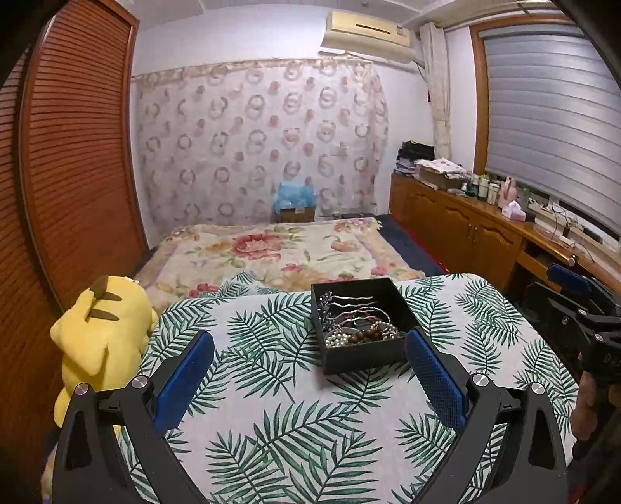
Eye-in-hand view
[request] What's the camera's distance to the floral blanket near x=271, y=252?
A. 1.72 metres B. 0.80 metres C. 0.55 metres D. 1.17 metres
[reply] D
[request] In terms of distance from the camera, by what margin does the cluttered wooden cabinet near x=465, y=216 exceed the palm-leaf tablecloth near x=294, y=426?
A. 1.66 metres B. 1.13 metres C. 0.52 metres D. 0.77 metres
[reply] B
[request] The black open box near x=382, y=355 — depth?
A. 0.49 metres B. 0.90 metres C. 1.64 metres D. 0.27 metres
[reply] D
[request] Which is at less depth: the point at x=431, y=186 or the point at x=382, y=125?
A. the point at x=382, y=125 B. the point at x=431, y=186
[reply] B
